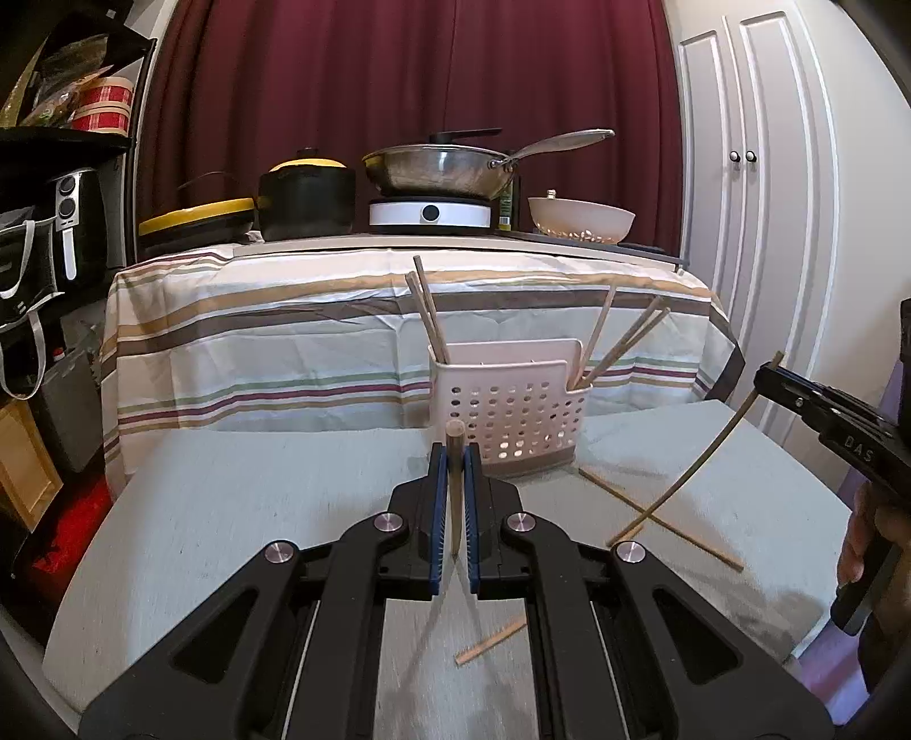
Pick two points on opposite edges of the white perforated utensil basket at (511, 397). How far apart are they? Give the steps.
Actual span ≈ 15.7 cm
Edge pixels: (508, 341), (513, 473)
Span in pixels = √((513 − 508)² + (473 − 341)²) = 132 px
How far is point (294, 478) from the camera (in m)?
0.37
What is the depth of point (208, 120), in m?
0.67
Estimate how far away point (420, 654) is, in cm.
19.8
